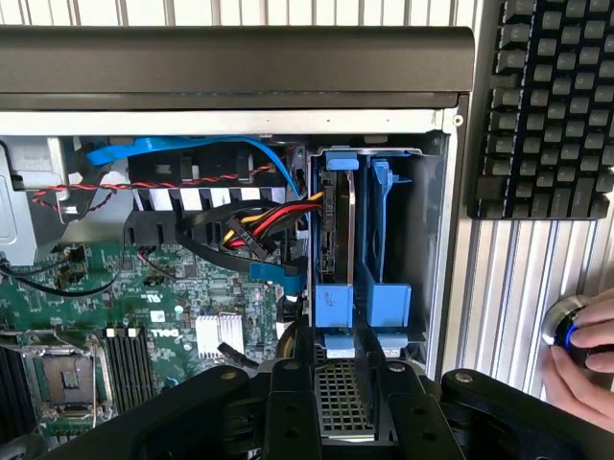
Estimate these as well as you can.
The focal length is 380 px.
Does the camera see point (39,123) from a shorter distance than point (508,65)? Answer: Yes.
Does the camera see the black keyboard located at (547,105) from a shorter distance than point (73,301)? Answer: Yes.
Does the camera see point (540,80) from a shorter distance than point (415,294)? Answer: No.
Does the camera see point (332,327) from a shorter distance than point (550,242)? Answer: Yes.
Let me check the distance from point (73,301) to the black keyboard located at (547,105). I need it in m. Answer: 0.464
